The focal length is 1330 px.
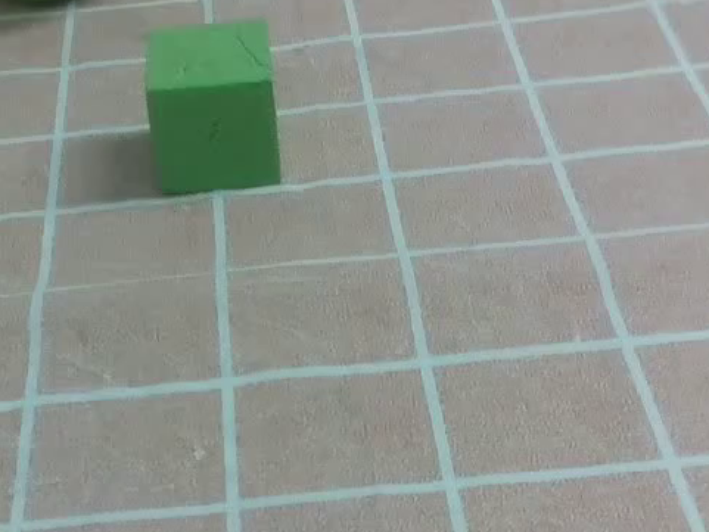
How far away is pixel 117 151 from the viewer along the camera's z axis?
40.6 centimetres

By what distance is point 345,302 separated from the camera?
1.129 ft

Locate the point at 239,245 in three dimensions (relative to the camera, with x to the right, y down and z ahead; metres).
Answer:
(-0.031, -0.006, 0.365)

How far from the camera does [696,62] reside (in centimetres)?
42.7

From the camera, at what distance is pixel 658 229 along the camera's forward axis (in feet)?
1.188

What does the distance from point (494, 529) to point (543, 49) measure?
20.2 centimetres

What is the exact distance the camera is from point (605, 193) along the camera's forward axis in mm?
375

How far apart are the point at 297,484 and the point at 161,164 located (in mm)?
123

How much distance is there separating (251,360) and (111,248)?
6.4cm

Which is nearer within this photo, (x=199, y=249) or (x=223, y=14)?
(x=199, y=249)

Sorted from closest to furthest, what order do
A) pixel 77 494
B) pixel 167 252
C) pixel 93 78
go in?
pixel 77 494
pixel 167 252
pixel 93 78

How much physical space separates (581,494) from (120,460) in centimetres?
10.4

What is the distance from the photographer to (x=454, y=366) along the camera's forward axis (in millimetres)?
323

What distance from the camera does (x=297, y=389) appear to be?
32.0 centimetres

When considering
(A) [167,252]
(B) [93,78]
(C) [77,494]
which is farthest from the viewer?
(B) [93,78]

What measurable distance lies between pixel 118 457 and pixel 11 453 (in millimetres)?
26

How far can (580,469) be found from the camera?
11.64 inches

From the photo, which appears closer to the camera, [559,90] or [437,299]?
[437,299]

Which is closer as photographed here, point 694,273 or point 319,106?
point 694,273

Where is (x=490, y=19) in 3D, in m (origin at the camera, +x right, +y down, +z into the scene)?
(0.044, -0.080, 0.455)

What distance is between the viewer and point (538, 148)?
39.4cm

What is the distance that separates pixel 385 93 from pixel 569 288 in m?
0.108

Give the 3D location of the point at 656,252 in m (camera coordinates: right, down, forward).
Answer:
(0.078, -0.003, 0.354)
